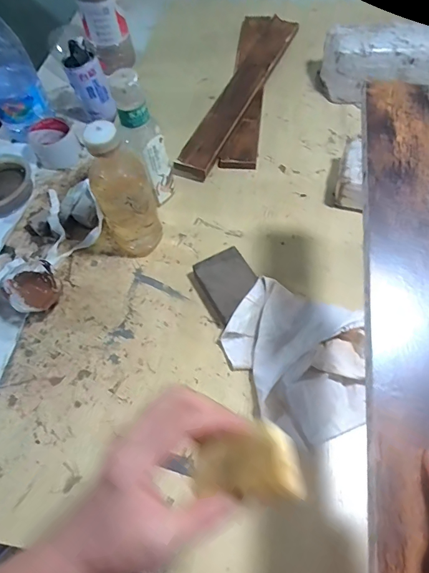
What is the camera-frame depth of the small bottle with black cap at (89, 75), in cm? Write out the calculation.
Edge pixels: (70, 39), (104, 120)
Physical size across the line of sight ≈ 15.9 cm
Size in pixels = √((104 − 70)² + (120 − 39)²) = 88 px
Focal length ≈ 410 px
Distance = focal length × physical size / size in pixels = 410 × 15.9 / 88 = 74.1 cm
